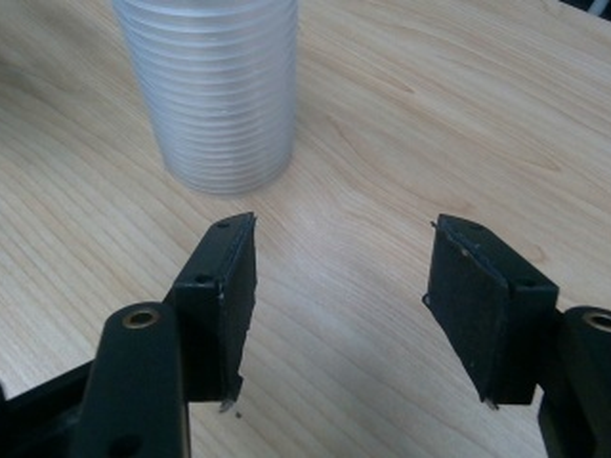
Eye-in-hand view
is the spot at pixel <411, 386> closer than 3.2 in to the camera no
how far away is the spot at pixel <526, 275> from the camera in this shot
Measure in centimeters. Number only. 7.4
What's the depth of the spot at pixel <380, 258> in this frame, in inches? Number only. 7.8
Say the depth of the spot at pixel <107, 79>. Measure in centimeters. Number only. 25.6
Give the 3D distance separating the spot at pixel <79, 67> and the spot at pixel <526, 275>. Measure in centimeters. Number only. 28.4
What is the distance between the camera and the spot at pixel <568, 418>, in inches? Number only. 2.6
